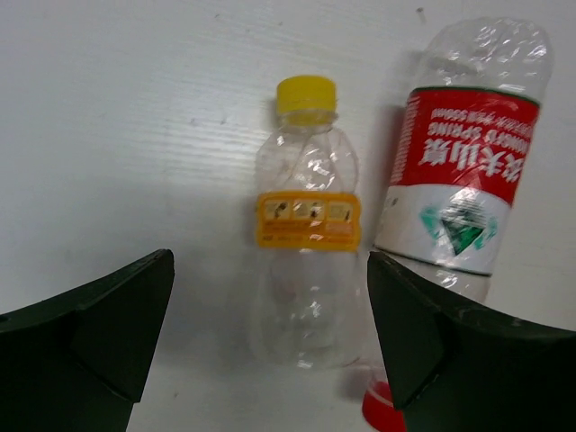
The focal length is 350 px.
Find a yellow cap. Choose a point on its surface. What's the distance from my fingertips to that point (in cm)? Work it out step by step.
Where the fingertips would meet: at (268, 259), depth ~ 14.9 cm
Yellow cap: at (304, 92), depth ~ 18.1 cm
Ahead = object depth - fingertip depth = 18.1 - 14.9 = 3.2 cm
Right of the fingertips ~ 1.7 cm
Down from the fingertips ~ -8.2 cm
Straight-line distance = sqrt(ahead**2 + right**2 + down**2) = sqrt(3.2**2 + 1.7**2 + (-8.2)**2) = 9.0 cm
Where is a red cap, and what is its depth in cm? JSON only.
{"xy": [379, 411], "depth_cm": 20.1}
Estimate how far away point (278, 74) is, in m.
0.210
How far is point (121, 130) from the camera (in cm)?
20.1
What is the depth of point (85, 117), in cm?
19.8
